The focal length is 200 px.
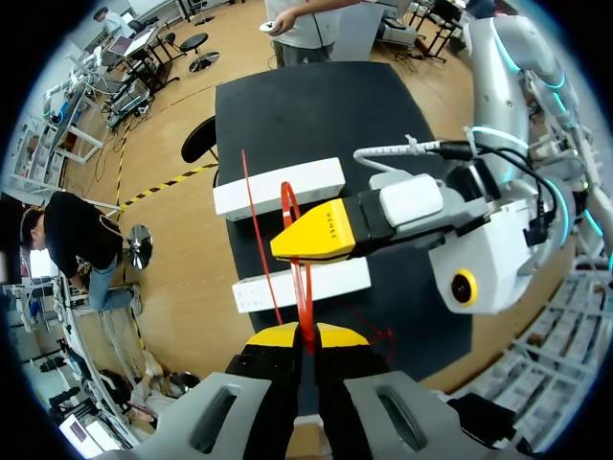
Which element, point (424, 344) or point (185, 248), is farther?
point (185, 248)

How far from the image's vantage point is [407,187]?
0.303ft

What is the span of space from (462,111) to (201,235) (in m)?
2.751

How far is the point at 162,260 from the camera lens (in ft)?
4.102

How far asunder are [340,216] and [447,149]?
115 millimetres

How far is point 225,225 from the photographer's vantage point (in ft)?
4.203

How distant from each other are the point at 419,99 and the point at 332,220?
6.859 feet

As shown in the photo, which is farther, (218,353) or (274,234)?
(218,353)

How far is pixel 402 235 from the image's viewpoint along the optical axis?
0.104 metres

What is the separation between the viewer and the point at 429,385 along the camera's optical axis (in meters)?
1.183

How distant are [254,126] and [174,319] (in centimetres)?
149.1

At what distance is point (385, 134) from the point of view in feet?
1.763

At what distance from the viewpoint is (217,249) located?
4.162 feet

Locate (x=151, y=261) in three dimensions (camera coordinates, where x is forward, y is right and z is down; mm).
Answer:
(1247, -1268, 196)

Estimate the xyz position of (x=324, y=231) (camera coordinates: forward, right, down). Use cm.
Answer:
(10.5, 0.7, -0.3)

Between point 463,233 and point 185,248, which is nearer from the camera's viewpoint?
point 463,233

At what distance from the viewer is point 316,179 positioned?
40.6 centimetres

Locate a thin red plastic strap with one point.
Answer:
[304,298]
